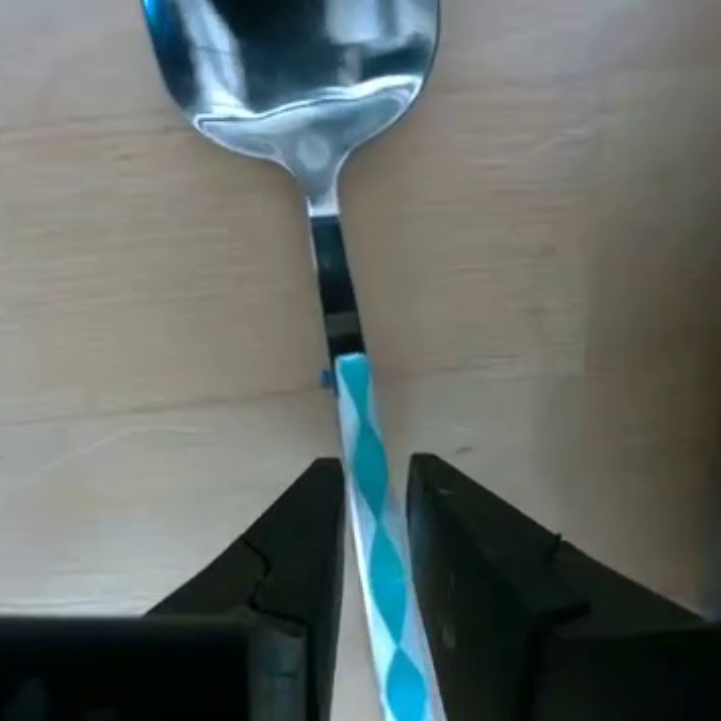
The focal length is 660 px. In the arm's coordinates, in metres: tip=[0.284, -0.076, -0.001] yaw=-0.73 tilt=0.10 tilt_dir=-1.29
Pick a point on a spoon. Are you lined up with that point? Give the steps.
Spoon: pixel (331, 272)
Spot straight below the gripper: (359, 483)
Error right in the picture ≈ -0.005 m
Error up in the picture ≈ 0.034 m
Picture right, in the arm's axes = (cos(yaw), sin(yaw)) = (cos(-0.73), sin(-0.73)) = (0.745, -0.667)
Picture up, in the arm's axes = (-sin(yaw), cos(yaw)) = (0.667, 0.745)
Move = error right × picture right + error up × picture up = -0.005 × (0.745, -0.667) + 0.034 × (0.667, 0.745) = (0.019, 0.029) m
Target = tip + move = (0.284, -0.076) + (0.019, 0.029) = (0.303, -0.047) m
Distance to move = √(0.019² + 0.029²) = 0.035 m
Lined up (within 0.02 m)? 0.035 ≥ 0.02, so no
